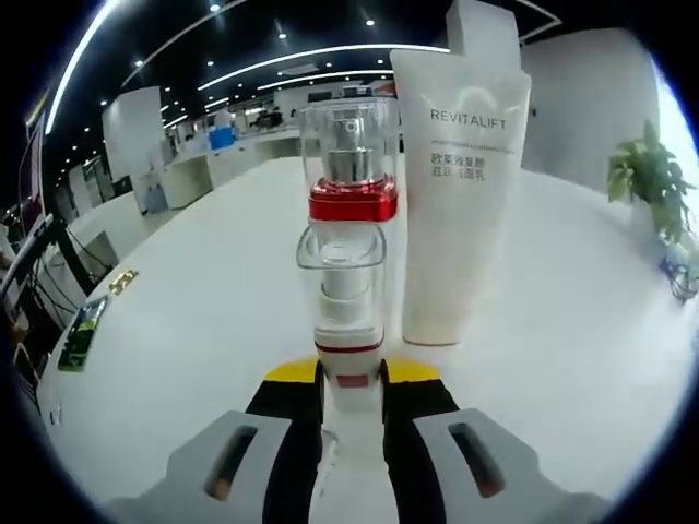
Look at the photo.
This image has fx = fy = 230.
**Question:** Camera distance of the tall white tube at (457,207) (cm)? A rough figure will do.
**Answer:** 8

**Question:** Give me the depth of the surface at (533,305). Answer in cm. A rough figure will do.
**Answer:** 18

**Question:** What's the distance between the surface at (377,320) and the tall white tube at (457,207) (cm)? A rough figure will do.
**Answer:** 6

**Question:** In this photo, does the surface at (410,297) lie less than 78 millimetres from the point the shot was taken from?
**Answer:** No.

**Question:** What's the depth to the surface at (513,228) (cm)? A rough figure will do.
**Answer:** 31

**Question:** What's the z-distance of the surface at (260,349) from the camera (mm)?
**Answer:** 170

